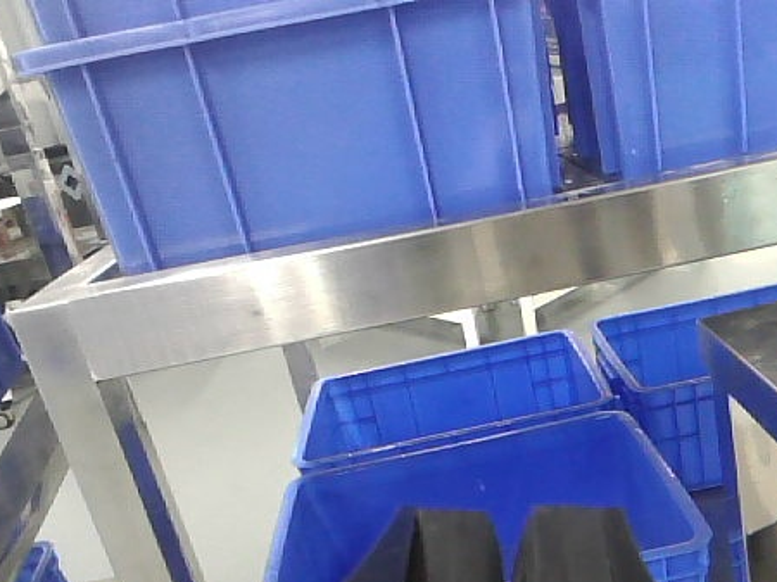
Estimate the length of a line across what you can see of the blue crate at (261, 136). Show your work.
Physical size ~ 32.4 cm
Edge pixels: (73, 136), (553, 136)
Size in pixels = 553 - 73 = 480 px
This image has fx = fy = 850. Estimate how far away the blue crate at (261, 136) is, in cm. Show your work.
Depth = focal length * physical size / size in pixels = 850 * 32.4 / 480 = 57.4 cm
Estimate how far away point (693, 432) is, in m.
1.120
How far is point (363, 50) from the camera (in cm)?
56.8
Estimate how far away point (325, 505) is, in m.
1.021
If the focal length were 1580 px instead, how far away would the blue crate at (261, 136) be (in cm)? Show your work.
Depth = focal length * physical size / size in pixels = 1580 * 32.4 / 480 = 106.7 cm
